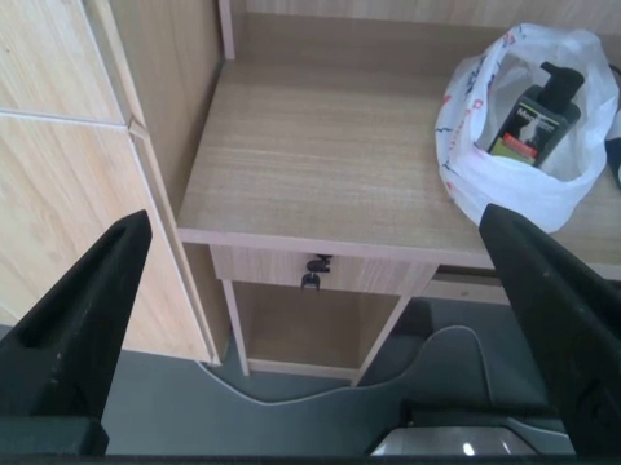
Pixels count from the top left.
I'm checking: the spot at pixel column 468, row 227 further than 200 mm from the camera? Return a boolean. True
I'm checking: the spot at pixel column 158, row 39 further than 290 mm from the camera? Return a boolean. True
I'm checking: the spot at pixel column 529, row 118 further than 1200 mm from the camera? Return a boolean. False
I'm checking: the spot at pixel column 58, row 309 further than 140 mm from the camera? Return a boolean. False
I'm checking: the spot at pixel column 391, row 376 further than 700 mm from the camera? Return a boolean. True
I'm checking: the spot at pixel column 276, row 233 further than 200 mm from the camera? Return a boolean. True
